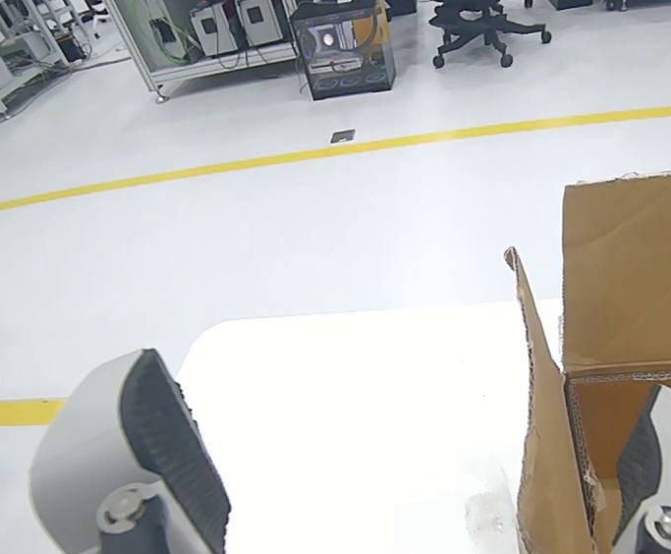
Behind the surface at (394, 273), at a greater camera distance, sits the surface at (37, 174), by 1.43m.
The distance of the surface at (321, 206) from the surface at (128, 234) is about 0.88m.
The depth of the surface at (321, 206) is 2.04m.
